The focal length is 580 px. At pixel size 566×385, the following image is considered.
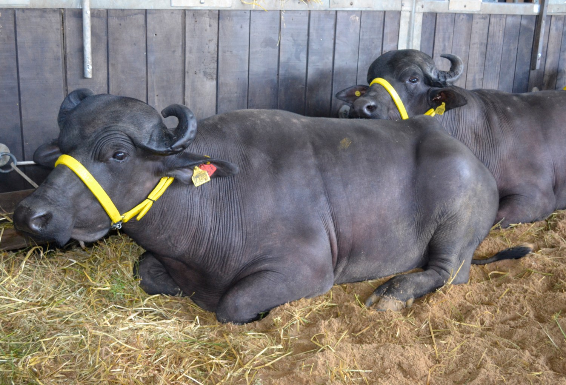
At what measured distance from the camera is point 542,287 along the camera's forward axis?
4.39 m

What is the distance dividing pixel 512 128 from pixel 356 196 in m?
2.51

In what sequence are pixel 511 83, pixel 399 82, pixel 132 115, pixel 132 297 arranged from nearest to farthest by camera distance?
pixel 132 115, pixel 132 297, pixel 399 82, pixel 511 83

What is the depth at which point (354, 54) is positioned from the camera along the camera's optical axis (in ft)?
22.0

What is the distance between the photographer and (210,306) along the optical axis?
4.21 meters

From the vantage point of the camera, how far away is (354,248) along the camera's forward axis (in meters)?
4.50

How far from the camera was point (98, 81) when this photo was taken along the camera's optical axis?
17.0ft

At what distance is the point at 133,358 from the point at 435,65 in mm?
5331

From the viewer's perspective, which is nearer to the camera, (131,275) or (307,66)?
(131,275)

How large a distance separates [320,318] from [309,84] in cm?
323

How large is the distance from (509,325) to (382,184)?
136 centimetres

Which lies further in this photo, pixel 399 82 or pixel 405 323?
pixel 399 82

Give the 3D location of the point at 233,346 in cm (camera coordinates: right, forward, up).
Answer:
(-31, 361, -95)

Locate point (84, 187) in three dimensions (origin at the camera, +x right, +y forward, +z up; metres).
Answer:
(-1.18, 3.48, 0.03)

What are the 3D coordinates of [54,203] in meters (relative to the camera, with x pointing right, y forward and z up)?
(-1.32, 3.37, -0.06)

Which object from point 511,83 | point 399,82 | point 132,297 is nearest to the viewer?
point 132,297

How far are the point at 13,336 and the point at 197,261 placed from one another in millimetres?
1248

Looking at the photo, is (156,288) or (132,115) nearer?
(132,115)

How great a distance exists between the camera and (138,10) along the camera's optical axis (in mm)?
5238

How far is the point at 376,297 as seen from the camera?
4.24 m

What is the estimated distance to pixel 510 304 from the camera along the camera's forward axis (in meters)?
4.13

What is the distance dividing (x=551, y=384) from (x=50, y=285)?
335 centimetres

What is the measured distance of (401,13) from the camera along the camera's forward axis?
6887 mm
